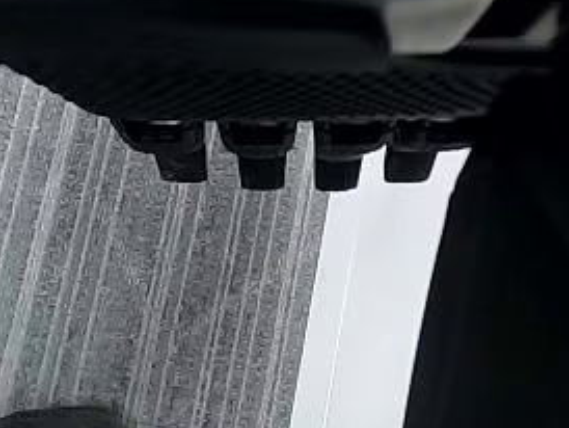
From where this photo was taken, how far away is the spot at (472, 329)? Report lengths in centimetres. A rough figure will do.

Approximately 6 cm.

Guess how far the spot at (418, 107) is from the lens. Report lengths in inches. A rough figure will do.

Approximately 3 in.

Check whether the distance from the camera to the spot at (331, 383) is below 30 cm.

No.

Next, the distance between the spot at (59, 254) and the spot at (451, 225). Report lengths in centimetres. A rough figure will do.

Approximately 58 cm.

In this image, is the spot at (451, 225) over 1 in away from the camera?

Yes.

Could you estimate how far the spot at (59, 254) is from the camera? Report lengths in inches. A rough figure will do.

Approximately 23 in.

